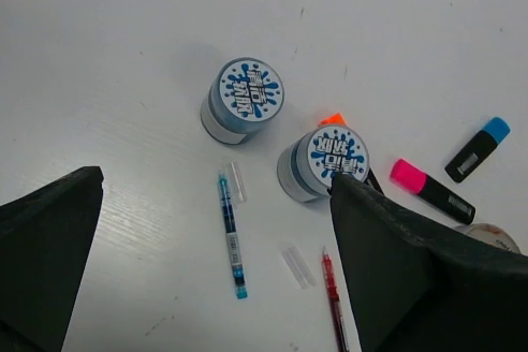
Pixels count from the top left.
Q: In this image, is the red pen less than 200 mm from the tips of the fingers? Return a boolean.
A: false
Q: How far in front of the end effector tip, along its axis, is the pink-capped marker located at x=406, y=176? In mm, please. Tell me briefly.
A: The pink-capped marker located at x=406, y=176: 169 mm.
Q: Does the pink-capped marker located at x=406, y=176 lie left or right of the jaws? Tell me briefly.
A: Right for the pink-capped marker located at x=406, y=176.
